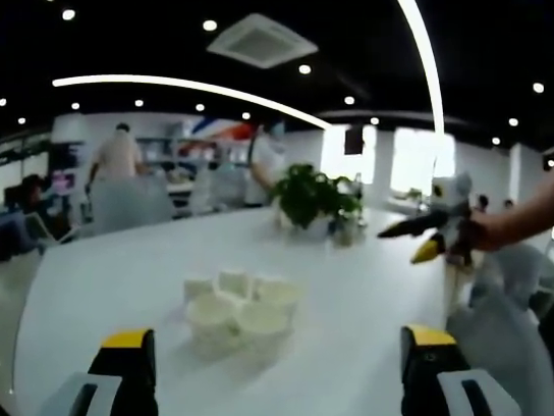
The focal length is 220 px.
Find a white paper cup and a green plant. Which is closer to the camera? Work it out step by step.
White paper cup: pixel (211, 314), depth ≈ 28.9 cm
Green plant: pixel (308, 196), depth ≈ 79.0 cm
Compare the depths: 28.9 < 79.0
Closer: white paper cup
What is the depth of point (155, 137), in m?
4.045
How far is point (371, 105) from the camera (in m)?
3.712
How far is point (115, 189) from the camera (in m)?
0.849
